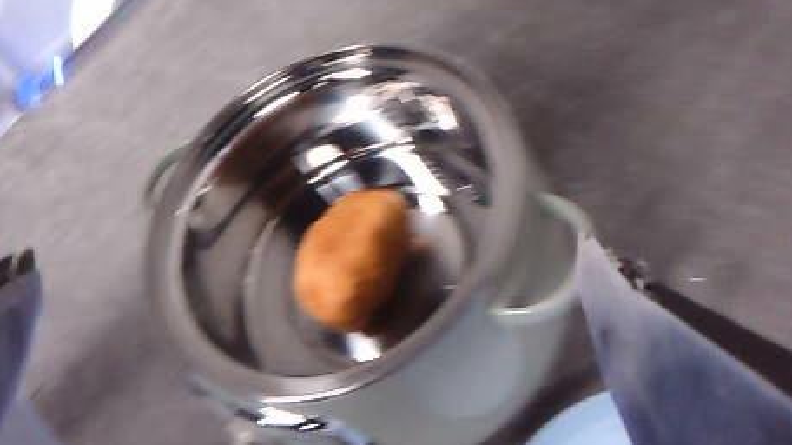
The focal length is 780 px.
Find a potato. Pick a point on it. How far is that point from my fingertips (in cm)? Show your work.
Where the fingertips would meet: pixel (317, 270), depth ≈ 13.4 cm
Potato: pixel (351, 252), depth ≈ 46.3 cm
Ahead = object depth - fingertip depth = 46.3 - 13.4 = 32.9 cm
Right of the fingertips ≈ 2.0 cm
Down from the fingertips ≈ 5.3 cm
Distance = sqrt(ahead^2 + right^2 + down^2) = sqrt(32.9^2 + 2.0^2 + 5.3^2) = 33.4 cm
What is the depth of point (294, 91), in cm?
52.6
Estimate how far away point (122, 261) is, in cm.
69.0
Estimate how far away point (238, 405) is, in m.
0.41
